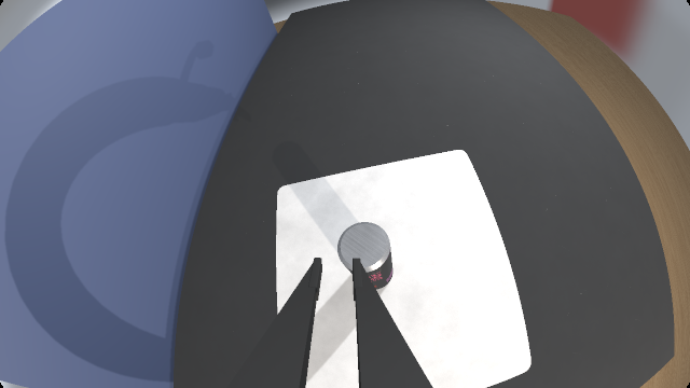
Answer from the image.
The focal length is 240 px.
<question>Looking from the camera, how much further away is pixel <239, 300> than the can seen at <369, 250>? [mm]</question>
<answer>134 mm.</answer>
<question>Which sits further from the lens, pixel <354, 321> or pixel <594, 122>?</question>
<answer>Pixel <594, 122>.</answer>
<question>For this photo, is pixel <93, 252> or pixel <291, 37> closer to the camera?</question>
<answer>Pixel <93, 252>.</answer>
